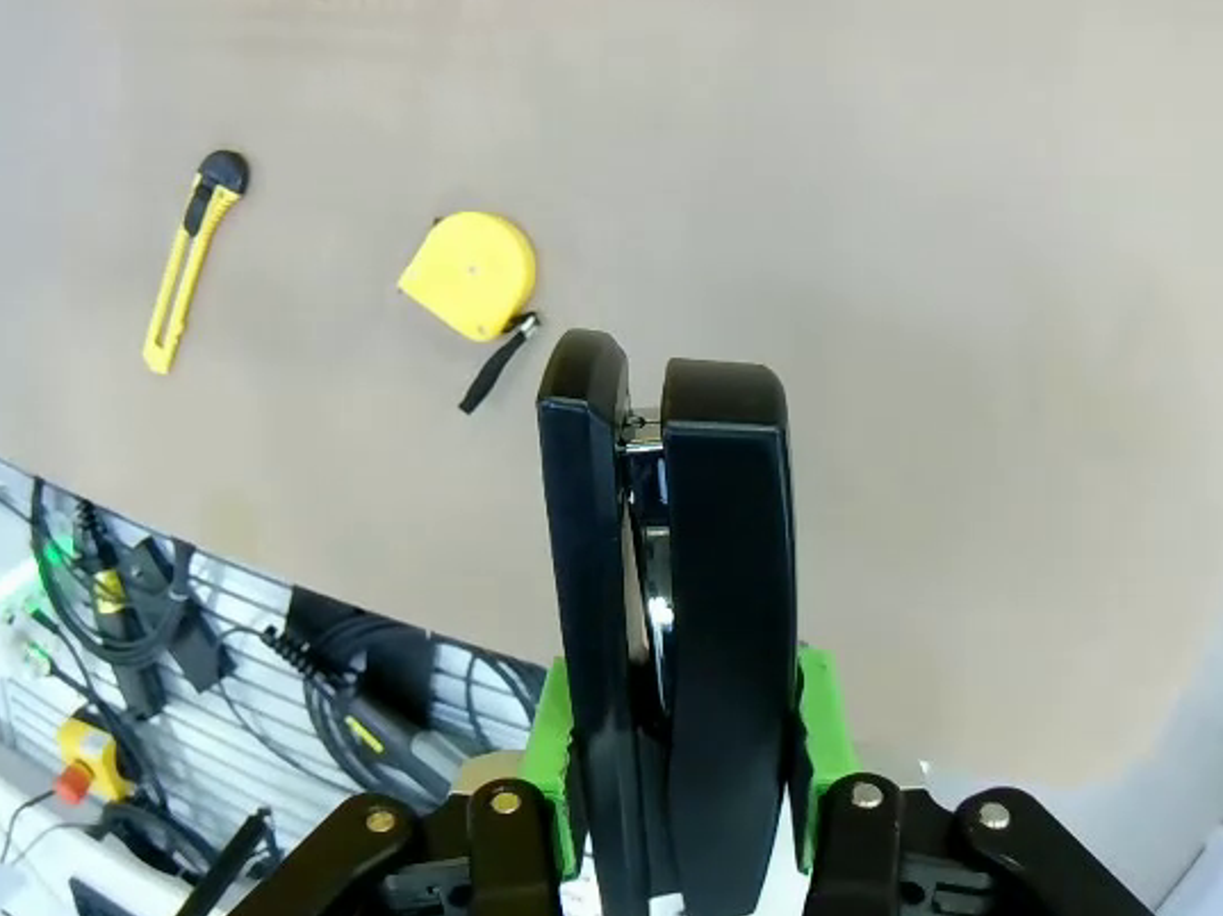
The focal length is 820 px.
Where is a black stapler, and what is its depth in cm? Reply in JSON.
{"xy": [670, 566], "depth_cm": 11.2}
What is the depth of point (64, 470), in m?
0.480
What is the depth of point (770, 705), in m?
0.119
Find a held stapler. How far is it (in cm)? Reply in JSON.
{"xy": [727, 614], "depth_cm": 11.3}
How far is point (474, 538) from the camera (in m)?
0.450
